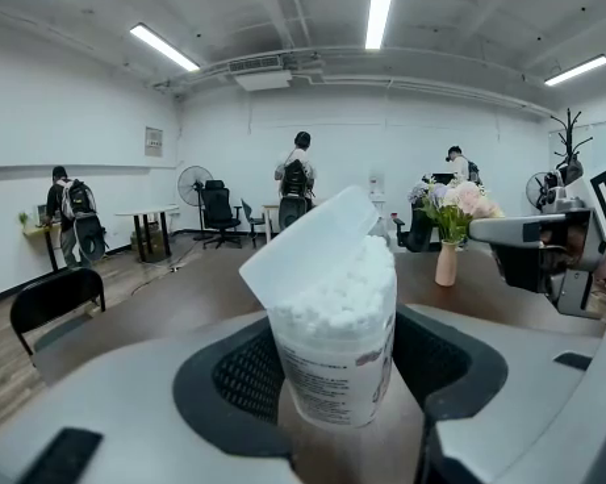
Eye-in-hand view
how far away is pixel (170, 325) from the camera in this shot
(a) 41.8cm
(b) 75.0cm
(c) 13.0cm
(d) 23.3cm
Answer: a
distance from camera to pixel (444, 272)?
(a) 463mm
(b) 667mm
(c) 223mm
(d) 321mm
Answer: a
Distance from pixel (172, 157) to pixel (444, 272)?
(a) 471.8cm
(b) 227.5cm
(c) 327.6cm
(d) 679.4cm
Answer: a
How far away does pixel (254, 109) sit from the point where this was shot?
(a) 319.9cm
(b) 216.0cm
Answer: a
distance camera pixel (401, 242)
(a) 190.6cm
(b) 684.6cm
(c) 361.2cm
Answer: a
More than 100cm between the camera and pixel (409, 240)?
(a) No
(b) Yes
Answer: b
